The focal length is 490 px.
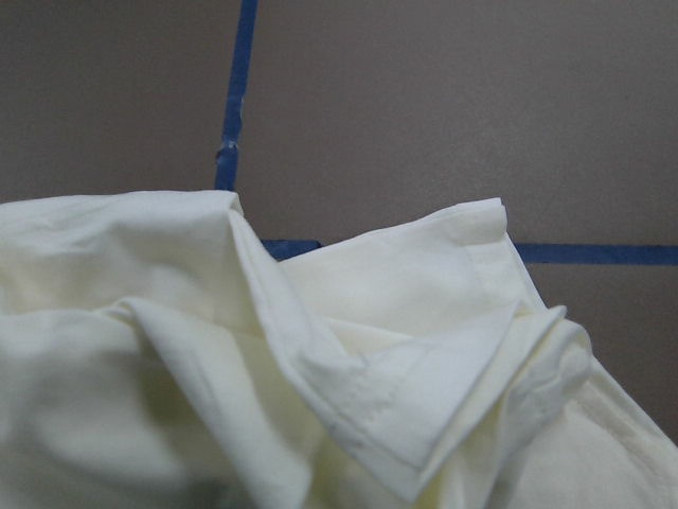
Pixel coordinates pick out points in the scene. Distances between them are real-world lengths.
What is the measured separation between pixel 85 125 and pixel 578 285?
25.6 cm

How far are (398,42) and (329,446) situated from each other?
9.40 inches

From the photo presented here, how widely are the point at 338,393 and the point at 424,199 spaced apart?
125 millimetres

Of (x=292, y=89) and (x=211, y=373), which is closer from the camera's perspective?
(x=211, y=373)

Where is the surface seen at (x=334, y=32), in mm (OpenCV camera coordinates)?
(-4, -133, 297)

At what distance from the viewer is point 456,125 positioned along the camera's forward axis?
0.856 feet

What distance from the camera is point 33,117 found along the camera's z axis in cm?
26.0

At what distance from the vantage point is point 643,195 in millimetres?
240

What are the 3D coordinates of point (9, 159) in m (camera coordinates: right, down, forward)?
(-0.167, -0.047, 0.246)

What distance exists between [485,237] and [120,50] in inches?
9.18

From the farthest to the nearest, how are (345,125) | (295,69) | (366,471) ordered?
(295,69)
(345,125)
(366,471)

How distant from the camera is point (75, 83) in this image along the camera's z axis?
0.895 ft

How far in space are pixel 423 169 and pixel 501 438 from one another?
0.136 meters

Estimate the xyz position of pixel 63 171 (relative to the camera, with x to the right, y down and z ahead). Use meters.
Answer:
(-0.138, -0.041, 0.243)

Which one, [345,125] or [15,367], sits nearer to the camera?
[15,367]

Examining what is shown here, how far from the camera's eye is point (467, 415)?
143mm

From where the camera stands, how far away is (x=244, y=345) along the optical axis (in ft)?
0.490

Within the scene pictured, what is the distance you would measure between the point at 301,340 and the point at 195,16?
0.245 meters

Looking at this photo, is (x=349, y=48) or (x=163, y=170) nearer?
(x=163, y=170)

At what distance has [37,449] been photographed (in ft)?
0.453

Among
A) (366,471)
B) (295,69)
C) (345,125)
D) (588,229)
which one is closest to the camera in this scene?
(366,471)

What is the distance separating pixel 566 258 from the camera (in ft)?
0.732

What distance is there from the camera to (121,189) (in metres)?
0.238
